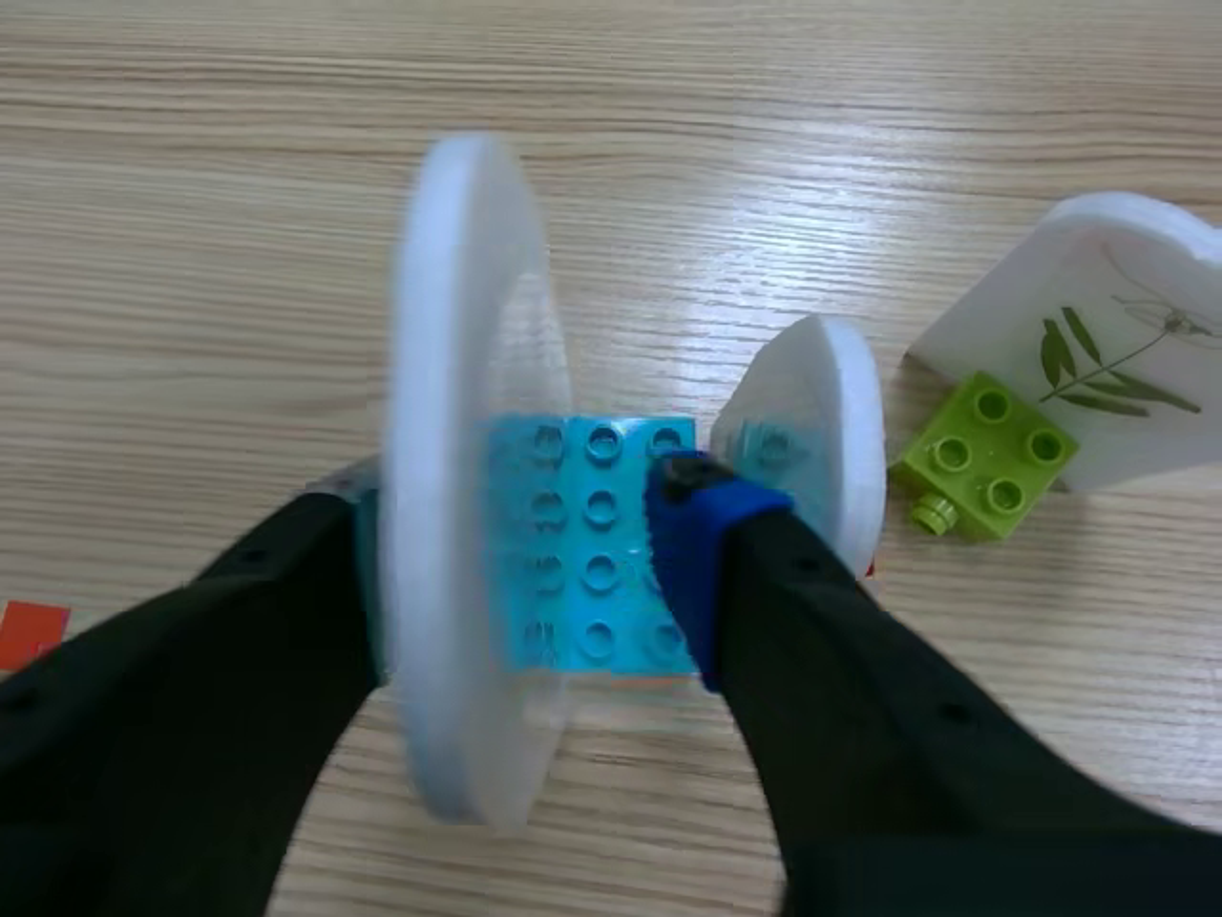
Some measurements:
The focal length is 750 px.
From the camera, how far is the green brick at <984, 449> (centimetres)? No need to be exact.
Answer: That's 19 centimetres.
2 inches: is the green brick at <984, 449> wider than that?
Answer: no
